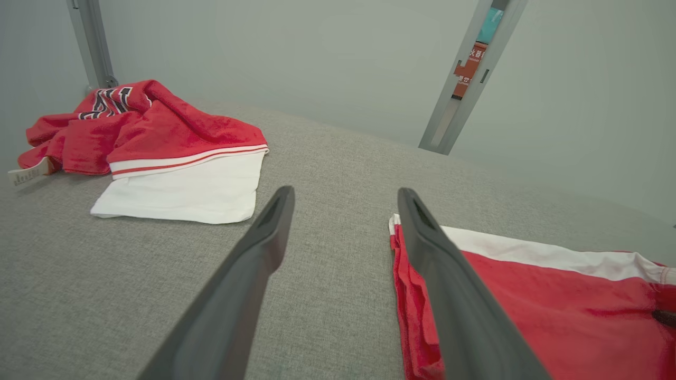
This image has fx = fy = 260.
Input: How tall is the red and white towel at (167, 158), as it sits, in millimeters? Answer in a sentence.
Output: I'd say 58mm.
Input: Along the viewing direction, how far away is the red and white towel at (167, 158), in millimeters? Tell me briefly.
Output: Approximately 275mm.
